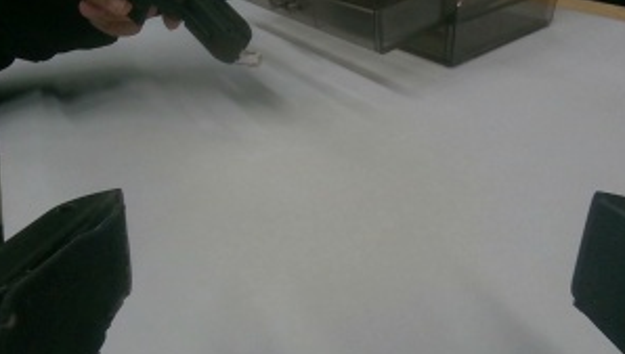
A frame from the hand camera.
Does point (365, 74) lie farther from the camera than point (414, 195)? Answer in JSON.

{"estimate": true}

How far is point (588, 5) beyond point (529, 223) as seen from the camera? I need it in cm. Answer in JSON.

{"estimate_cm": 23.1}

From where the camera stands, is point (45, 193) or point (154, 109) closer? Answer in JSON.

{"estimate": "point (45, 193)"}

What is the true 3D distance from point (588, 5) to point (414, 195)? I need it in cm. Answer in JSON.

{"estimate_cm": 34.6}

